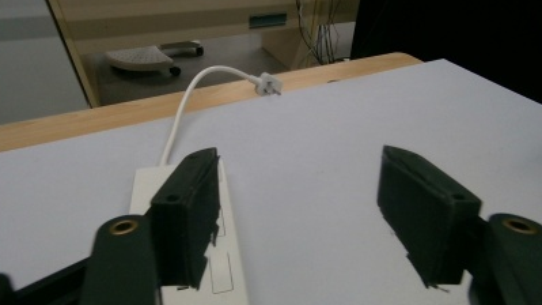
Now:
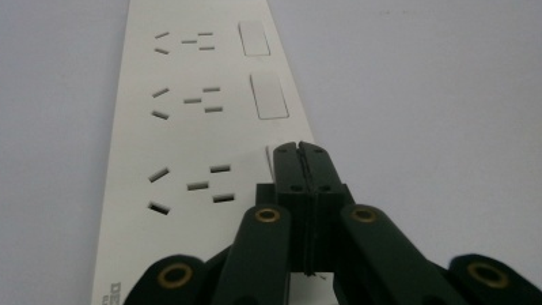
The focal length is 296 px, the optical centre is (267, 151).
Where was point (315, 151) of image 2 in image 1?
out of view
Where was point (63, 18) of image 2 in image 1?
[84, 199]
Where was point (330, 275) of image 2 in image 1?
out of view
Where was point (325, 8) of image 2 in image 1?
[275, 173]
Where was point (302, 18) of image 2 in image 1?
[257, 183]
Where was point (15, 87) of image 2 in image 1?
[47, 265]
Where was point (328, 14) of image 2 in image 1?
[277, 177]
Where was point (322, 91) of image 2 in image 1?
[267, 251]
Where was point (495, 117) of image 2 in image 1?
[394, 263]
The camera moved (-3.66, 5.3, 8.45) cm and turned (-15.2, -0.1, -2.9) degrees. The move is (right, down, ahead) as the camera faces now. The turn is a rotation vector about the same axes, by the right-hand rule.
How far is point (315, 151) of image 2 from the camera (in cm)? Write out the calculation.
Match in image 1: out of view, so can't triangulate
Depth ≈ 9.8 cm
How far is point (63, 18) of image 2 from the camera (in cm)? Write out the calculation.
Match in image 1: (84, 199)
Lens distortion: small
Corrected for the turn = (84, 199) rotated by (15.2, 0.1, 2.9) degrees = (85, 111)
Shift in y = 111 - 18 = 93 px
Pixels from centre = 111 - 151 = -40 px
Depth = (focal length × move down - pixels from centre × move ahead) / shift = (296 × 5.3 - (-40) × 8.45) / 93 = (1568.8 - (-338)) / 93 = 1906.8 / 93 = 20.5 cm
